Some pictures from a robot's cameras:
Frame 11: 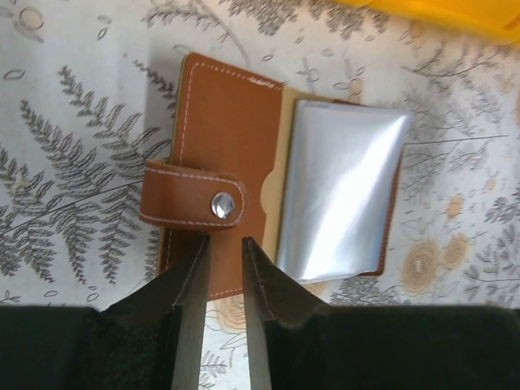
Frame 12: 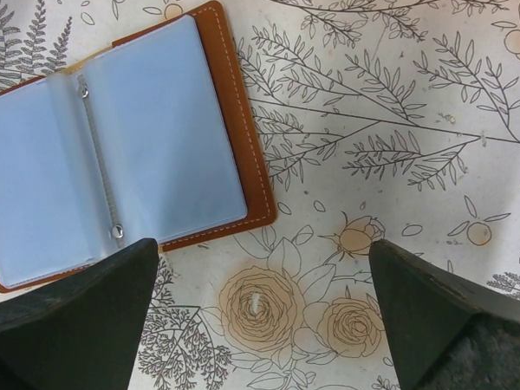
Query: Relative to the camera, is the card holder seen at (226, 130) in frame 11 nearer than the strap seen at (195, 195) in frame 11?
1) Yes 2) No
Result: 2)
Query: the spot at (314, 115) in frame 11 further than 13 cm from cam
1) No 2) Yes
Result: 2)
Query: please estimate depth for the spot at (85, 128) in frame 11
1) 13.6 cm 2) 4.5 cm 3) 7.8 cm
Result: 1)
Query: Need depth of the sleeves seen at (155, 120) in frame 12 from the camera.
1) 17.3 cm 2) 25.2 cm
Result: 1)
